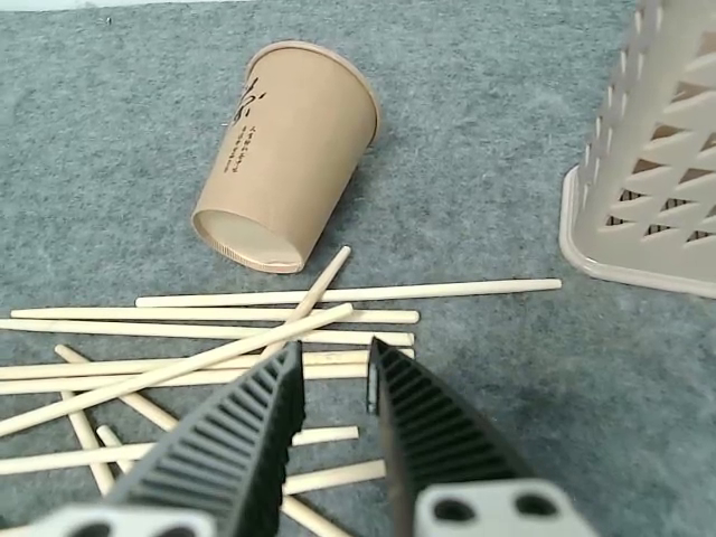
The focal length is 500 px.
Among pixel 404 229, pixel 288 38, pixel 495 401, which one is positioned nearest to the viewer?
pixel 495 401

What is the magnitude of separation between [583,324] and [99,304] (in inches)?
8.41

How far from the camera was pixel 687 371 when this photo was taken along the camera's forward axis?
189 millimetres

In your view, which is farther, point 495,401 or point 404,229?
point 404,229

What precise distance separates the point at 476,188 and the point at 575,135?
0.203 ft

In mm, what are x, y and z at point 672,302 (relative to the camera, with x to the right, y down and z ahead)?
(126, 12, 202)

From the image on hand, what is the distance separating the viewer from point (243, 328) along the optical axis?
216mm

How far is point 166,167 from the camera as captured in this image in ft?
0.929

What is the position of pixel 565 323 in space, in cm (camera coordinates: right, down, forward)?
(8.4, 2.1, 20.5)

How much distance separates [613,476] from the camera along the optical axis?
0.576ft

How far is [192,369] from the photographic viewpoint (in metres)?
0.205

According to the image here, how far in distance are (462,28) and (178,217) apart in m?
0.212

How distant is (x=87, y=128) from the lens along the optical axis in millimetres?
309

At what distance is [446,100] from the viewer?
0.285 metres

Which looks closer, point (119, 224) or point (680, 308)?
point (680, 308)

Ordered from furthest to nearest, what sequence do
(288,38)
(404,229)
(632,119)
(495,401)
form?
(288,38) → (404,229) → (495,401) → (632,119)

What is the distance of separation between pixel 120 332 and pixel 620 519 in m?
0.207

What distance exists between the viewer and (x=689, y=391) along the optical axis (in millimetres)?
186

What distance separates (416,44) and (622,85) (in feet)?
0.596

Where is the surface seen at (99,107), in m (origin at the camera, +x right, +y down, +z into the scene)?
(-0.162, -0.103, 0.320)

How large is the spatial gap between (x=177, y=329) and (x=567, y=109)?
0.745ft

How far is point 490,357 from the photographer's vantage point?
20.1 centimetres
